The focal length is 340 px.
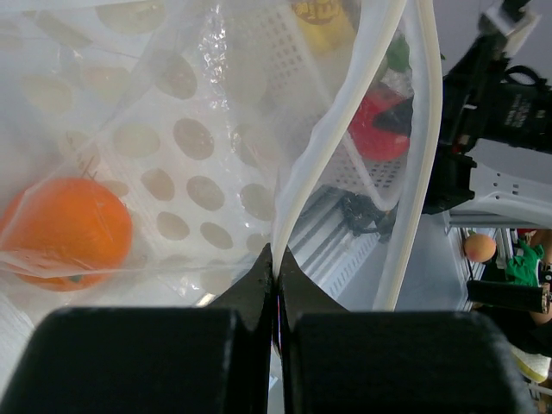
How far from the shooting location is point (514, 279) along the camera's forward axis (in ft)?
3.957

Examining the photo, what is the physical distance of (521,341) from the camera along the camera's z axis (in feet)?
4.571

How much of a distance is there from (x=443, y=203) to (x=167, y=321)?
1.627 feet

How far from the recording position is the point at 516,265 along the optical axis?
123.3 cm

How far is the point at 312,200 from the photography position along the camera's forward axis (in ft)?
1.579

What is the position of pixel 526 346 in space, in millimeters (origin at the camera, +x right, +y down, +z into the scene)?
(1042, 601, 1381)

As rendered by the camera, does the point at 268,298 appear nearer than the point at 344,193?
Yes

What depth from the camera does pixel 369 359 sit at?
0.031 metres

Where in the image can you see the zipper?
(332, 147)

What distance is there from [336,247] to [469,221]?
19.56 inches

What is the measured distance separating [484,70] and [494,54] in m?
0.019

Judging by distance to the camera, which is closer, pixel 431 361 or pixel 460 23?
pixel 431 361

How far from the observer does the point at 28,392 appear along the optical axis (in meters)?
0.030

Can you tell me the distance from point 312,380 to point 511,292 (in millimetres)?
1050

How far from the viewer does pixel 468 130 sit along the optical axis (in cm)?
33.3

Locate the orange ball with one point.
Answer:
(65,228)

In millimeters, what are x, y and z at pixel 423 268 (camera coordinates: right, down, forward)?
(322, 144, 733)

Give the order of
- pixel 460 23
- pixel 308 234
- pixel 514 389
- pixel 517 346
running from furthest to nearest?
pixel 517 346
pixel 460 23
pixel 308 234
pixel 514 389

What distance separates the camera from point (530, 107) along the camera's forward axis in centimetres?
31.8
